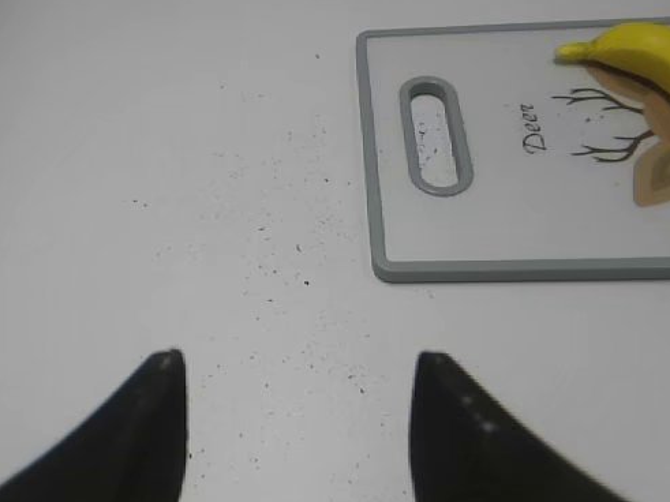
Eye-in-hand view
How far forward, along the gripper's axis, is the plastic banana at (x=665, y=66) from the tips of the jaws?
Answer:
About 0.358 meters, forward only.
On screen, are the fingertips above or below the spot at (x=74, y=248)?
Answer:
In the picture, the fingertips are below the spot at (x=74, y=248).
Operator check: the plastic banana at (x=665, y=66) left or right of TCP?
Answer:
From what I can see, right.
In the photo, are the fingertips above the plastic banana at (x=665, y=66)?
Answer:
No.
